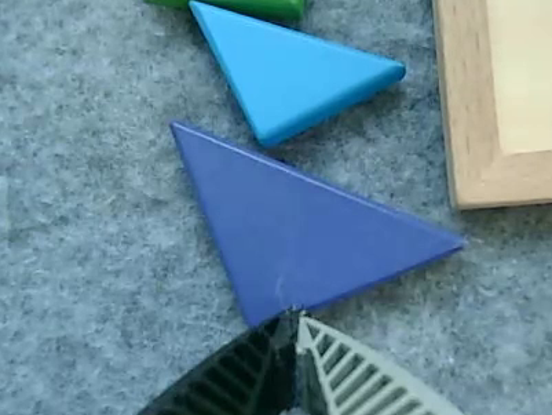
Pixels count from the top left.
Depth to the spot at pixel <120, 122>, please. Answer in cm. I'd say 14.1 cm.
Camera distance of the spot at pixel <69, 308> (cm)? Roughly 13.9 cm.
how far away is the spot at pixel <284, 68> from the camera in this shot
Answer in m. Estimated at 0.129 m.
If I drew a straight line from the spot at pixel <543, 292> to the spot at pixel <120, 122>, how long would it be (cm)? My estimate is 9.7 cm.
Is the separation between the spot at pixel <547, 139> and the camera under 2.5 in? no
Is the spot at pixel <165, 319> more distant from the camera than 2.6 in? yes
